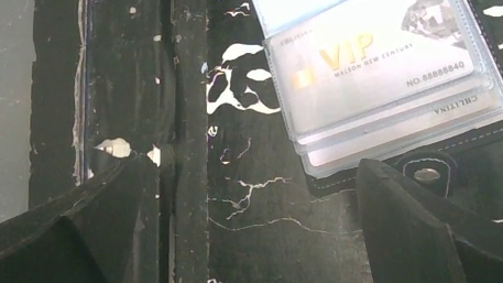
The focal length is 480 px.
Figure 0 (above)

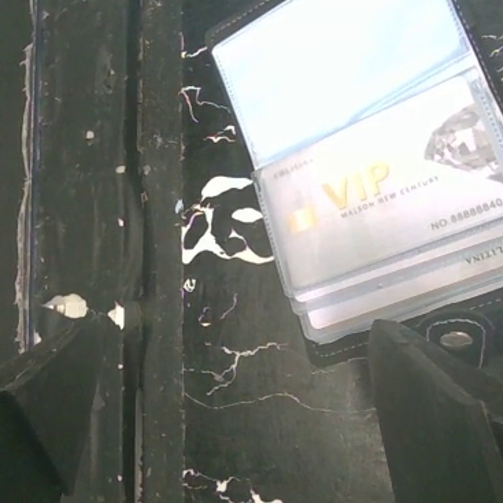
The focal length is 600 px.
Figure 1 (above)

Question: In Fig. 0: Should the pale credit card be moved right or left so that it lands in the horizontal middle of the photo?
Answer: left

